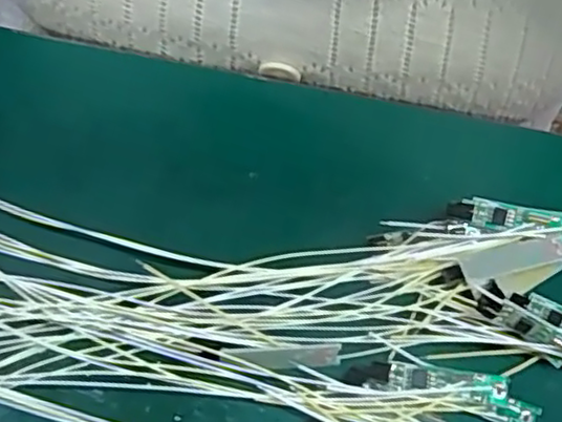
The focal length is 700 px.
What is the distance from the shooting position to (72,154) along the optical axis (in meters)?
0.226

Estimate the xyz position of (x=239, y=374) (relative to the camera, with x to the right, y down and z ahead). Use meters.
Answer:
(-0.011, 0.043, 0.183)

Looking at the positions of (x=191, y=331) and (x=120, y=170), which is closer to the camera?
(x=191, y=331)

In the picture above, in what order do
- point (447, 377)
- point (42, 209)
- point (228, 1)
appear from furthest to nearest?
point (228, 1) → point (42, 209) → point (447, 377)

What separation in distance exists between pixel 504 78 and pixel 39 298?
16.4 centimetres

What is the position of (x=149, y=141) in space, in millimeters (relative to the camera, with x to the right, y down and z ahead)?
(-42, -23, 228)

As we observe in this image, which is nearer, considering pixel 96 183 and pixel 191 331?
pixel 191 331

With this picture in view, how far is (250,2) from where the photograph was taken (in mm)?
234

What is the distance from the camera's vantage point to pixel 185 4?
0.240 metres

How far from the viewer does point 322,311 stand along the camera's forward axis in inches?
7.61

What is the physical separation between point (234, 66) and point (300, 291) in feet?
0.321

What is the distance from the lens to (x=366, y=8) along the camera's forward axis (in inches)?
8.85

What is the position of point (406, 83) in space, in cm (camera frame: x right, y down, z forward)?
(4.4, -4.5, 24.3)

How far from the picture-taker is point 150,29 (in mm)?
250

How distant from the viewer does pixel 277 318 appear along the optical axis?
0.192 metres

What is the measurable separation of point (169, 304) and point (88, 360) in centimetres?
2.5

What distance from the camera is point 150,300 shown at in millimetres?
196

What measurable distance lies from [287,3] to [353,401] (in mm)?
128

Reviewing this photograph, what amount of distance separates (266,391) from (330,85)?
0.118 m

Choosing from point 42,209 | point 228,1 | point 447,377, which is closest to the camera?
point 447,377

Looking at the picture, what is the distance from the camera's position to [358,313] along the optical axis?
19.4 cm

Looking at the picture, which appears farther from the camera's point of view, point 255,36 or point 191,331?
point 255,36

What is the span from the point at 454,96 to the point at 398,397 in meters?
0.113
